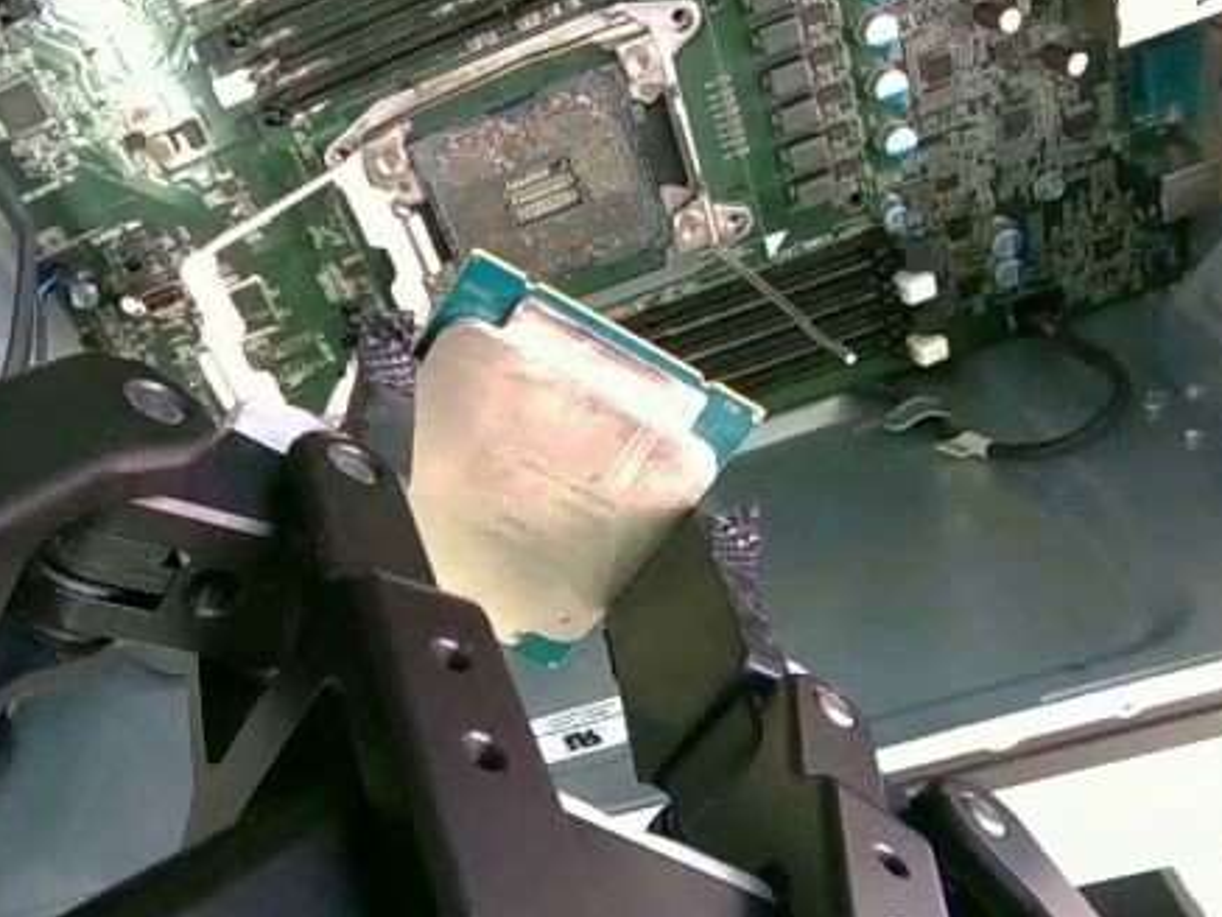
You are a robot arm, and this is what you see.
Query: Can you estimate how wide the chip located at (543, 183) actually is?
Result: Approx. 5.7 cm.
